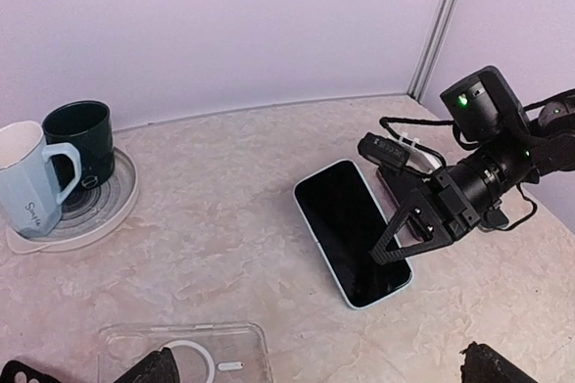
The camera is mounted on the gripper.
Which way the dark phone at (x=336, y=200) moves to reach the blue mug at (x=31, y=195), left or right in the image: left.
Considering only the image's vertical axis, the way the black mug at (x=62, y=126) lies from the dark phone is up.
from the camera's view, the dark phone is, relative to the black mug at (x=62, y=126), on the right.
